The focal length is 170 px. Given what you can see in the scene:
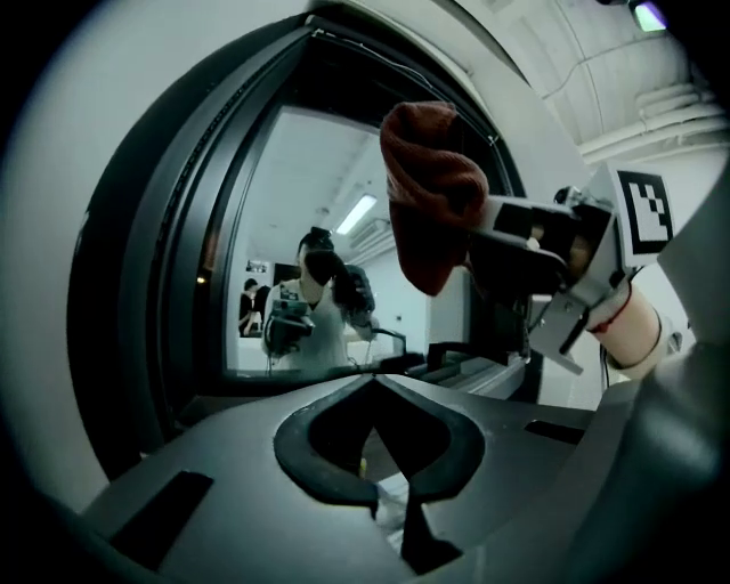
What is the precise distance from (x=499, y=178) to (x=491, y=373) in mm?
575

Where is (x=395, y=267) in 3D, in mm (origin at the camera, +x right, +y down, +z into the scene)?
(533, -468, 3382)

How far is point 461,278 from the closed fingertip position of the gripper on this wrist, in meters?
0.577

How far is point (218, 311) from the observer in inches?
8.36

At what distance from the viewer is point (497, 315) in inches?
17.02

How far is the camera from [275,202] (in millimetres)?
2343

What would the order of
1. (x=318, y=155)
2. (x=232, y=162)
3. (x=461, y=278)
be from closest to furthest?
(x=232, y=162), (x=461, y=278), (x=318, y=155)

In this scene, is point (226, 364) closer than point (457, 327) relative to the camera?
Yes

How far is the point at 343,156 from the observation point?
1592 millimetres

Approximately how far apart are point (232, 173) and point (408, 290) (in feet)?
9.876

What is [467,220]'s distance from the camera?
0.087m

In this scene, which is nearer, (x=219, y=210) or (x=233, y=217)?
(x=219, y=210)

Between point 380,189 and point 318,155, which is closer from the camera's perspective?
point 318,155

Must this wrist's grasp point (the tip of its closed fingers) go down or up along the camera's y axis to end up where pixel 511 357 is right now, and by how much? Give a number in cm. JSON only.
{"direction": "down", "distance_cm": 11.8}

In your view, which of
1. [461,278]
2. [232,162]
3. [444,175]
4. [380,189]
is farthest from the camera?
[380,189]

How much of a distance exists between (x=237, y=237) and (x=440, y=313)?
0.718 metres

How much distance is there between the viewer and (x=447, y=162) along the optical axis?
0.243 ft

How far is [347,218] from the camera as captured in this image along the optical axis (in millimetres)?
2447

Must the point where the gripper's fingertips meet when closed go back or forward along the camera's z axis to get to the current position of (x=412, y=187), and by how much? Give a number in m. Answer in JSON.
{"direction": "back", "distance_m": 0.021}

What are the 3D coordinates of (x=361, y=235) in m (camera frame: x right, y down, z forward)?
(-0.148, -1.111, 3.352)

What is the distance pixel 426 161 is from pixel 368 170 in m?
2.210

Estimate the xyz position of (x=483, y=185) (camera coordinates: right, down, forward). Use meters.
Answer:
(0.059, -0.055, 0.071)

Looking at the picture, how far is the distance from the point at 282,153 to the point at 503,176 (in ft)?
6.961

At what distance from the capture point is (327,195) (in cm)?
223.1

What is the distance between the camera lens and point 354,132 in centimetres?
129.8

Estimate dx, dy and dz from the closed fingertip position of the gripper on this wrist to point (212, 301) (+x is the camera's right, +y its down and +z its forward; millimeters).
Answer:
(-224, -38, 82)

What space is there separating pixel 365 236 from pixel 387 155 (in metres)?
3.359
